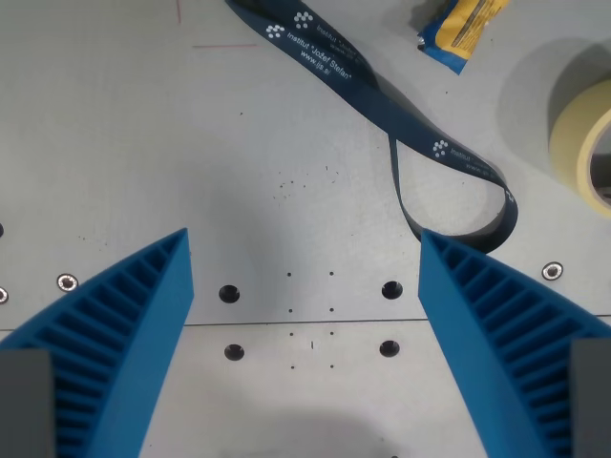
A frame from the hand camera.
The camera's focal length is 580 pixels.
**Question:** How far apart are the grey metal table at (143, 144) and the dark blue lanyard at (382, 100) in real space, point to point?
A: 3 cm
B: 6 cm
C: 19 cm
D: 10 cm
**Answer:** C: 19 cm

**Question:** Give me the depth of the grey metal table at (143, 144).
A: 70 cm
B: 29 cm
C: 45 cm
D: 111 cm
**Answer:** C: 45 cm

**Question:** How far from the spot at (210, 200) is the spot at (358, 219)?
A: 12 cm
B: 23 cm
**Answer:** A: 12 cm

